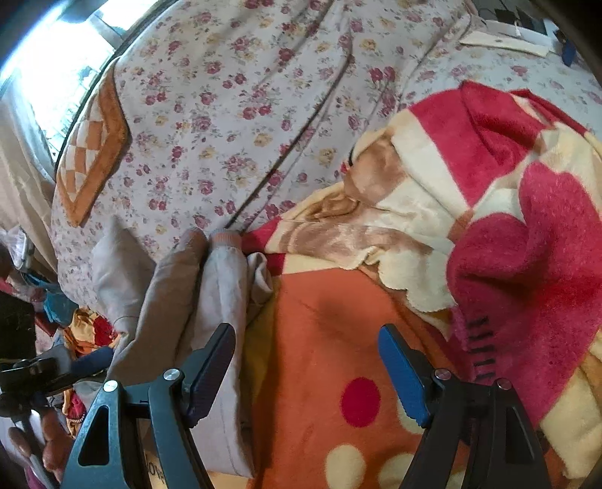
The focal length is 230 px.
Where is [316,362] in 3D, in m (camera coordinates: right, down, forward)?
(0.010, 0.073, 0.166)

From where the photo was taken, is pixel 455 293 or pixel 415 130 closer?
pixel 455 293

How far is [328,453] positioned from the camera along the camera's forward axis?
0.115m

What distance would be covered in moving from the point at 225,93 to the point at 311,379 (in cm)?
41.9

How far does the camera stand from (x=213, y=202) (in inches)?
13.77

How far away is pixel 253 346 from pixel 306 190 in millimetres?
229

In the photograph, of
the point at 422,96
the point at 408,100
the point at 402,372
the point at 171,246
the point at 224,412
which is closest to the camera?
the point at 402,372

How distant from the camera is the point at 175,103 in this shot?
29.7 cm

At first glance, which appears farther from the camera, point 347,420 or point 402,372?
point 347,420

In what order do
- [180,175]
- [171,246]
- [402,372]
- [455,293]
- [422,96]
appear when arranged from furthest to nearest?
1. [171,246]
2. [180,175]
3. [422,96]
4. [455,293]
5. [402,372]

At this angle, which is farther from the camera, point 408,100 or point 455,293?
point 408,100

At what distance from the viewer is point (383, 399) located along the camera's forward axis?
4.86 inches

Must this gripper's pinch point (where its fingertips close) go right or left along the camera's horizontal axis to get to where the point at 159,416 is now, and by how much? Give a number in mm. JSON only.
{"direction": "left", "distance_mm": 44}

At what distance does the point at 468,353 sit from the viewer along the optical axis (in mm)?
105

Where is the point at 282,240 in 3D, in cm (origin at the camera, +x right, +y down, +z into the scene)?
(-2.6, -3.2, 29.0)

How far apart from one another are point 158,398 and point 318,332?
0.462ft

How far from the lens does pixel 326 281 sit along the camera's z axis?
8.49 inches

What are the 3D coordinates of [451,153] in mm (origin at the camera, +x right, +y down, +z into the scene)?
(125, -95, 149)

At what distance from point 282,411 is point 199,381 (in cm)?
10.7

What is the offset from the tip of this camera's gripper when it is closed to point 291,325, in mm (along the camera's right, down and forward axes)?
(-12, 16, 75)

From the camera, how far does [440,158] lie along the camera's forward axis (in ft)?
0.524

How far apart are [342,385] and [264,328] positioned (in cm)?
10.0

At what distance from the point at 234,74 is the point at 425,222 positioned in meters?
0.370

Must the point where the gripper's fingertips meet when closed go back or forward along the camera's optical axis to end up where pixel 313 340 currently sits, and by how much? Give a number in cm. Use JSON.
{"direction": "forward", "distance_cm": 5.2}

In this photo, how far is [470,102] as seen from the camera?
0.118 meters

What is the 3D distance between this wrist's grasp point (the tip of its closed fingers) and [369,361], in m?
0.056

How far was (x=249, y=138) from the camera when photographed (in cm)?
30.6
